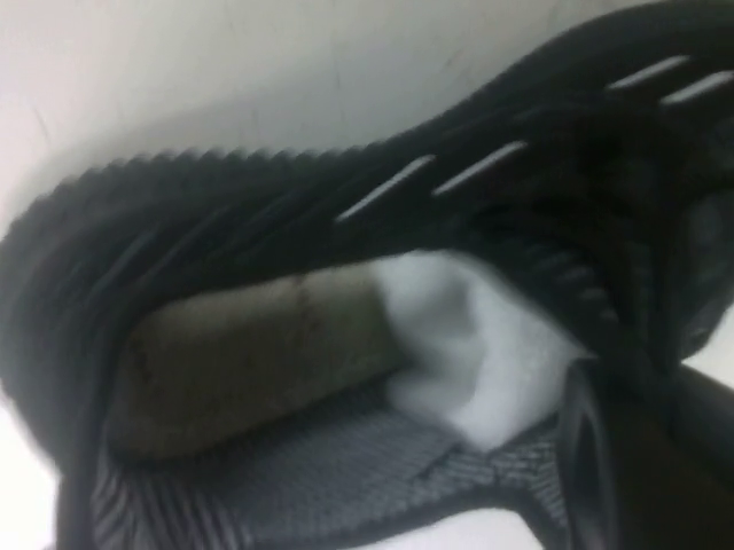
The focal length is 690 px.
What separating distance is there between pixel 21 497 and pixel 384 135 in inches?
6.20

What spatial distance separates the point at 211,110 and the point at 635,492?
0.504ft

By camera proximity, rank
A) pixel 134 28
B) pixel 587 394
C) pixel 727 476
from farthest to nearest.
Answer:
1. pixel 134 28
2. pixel 587 394
3. pixel 727 476

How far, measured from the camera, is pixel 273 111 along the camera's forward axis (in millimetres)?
199

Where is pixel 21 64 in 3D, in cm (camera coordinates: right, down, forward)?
(-8.5, -5.6, 17.7)

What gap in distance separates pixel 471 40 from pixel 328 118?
5.1 centimetres

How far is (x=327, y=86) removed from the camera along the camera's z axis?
0.664 feet

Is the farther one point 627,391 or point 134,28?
point 134,28

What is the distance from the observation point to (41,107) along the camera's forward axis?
0.18 metres

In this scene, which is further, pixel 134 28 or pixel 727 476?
pixel 134 28

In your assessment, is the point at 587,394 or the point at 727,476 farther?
the point at 587,394

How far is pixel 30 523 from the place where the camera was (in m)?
0.22

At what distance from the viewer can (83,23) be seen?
0.18 m

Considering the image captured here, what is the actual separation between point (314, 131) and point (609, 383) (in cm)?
12.7

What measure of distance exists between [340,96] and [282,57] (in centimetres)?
2.0

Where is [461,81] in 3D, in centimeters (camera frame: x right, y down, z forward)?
(3.2, -6.2, 21.5)

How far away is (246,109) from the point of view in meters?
0.20

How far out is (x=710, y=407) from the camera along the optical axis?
98 millimetres

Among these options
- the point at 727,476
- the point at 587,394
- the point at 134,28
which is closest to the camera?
the point at 727,476

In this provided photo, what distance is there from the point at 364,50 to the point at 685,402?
0.14m

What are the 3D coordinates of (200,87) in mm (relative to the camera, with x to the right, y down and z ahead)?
(-43, -54, 191)

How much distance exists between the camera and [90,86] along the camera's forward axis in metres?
0.18

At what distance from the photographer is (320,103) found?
0.20 metres
